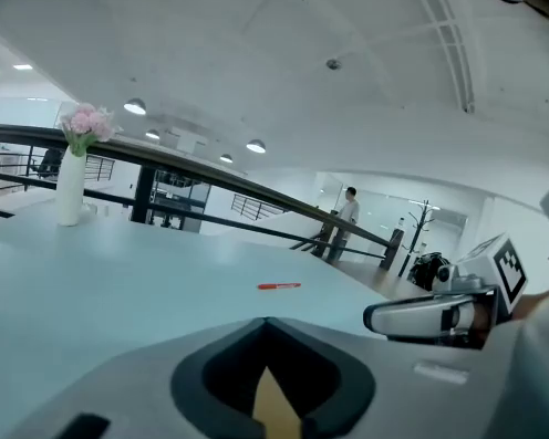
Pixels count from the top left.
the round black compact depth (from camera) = Can't see any round black compact
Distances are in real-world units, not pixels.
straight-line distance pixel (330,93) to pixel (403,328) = 425 centimeters
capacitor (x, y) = No capacitor visible
